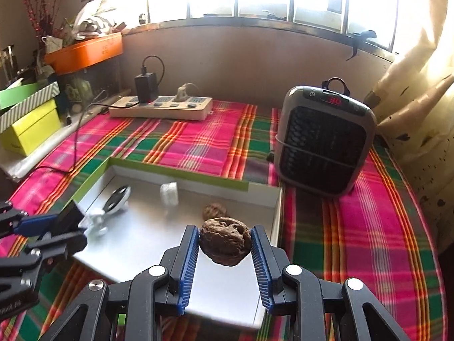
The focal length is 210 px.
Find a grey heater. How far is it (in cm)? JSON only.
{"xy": [324, 140], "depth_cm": 20.7}
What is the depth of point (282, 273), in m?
0.077
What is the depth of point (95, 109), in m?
0.499
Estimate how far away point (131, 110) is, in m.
0.425
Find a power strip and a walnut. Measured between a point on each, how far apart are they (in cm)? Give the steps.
Power strip: at (162, 107), depth ≈ 40.8 cm
Walnut: at (225, 241), depth ≈ 10.6 cm
Gap in the image plane ≈ 22.6 cm
Depth gap = 40.8 - 10.6 = 30.2 cm
Total distance = √(gap in the image plane² + depth gap²) = √(22.6² + 30.2²) = 37.7 cm
